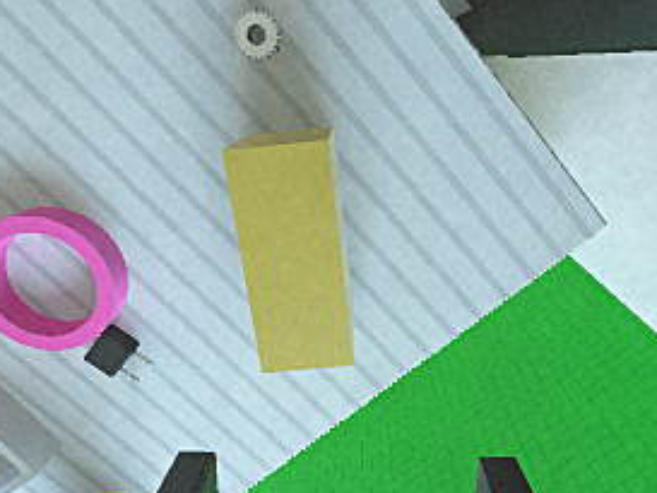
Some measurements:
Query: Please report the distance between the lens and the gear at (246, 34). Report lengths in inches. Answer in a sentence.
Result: Seen from the camera, the gear at (246, 34) lies at a depth of 12.5 inches.
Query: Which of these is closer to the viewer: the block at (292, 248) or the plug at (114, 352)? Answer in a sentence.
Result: Of the block at (292, 248) and the plug at (114, 352), the shallower in depth is the block.
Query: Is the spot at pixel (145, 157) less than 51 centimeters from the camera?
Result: yes
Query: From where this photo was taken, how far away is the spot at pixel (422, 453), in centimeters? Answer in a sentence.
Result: The distance between the lens and the spot at pixel (422, 453) is 78.2 centimeters.
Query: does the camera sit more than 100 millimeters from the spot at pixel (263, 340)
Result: yes
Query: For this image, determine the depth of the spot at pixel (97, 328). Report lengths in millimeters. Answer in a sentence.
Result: The distance between the lens and the spot at pixel (97, 328) is 377 millimeters.
